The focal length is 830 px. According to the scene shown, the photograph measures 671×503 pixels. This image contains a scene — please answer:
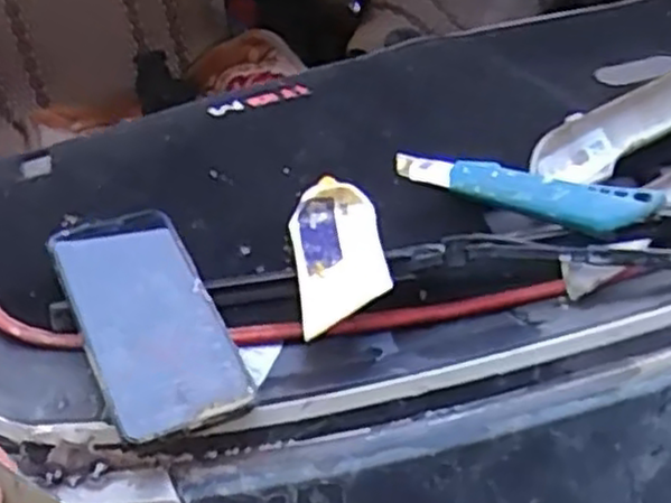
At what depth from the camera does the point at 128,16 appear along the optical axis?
141.8cm

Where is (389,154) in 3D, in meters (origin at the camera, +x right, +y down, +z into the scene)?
(0.041, -0.075, 0.637)

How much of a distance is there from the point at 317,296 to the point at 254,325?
0.047 m

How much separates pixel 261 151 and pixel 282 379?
0.225 meters

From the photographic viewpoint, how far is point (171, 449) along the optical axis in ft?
1.473

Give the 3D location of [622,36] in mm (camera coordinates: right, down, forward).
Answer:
(276, -207, 806)

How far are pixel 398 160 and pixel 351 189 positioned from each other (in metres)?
0.079

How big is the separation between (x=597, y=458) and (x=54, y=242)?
35.1 centimetres

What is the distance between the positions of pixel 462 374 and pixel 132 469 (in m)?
0.194

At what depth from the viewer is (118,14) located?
141.3 cm

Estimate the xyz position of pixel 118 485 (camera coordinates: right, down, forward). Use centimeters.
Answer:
(-11.5, 12.4, 43.6)

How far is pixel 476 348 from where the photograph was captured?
0.501 metres

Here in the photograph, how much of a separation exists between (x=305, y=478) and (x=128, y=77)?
111.3 cm

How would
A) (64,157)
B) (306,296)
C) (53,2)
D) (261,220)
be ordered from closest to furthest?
(306,296)
(261,220)
(64,157)
(53,2)

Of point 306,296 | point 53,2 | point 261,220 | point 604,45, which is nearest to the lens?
point 306,296

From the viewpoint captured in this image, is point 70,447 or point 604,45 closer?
point 70,447

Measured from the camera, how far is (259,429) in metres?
0.457

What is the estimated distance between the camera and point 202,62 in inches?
58.20

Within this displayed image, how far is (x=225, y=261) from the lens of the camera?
0.551m

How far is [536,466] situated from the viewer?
1.564 ft

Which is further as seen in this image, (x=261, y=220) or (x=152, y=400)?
(x=261, y=220)

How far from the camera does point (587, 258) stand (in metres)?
0.527

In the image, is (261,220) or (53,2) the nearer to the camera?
(261,220)
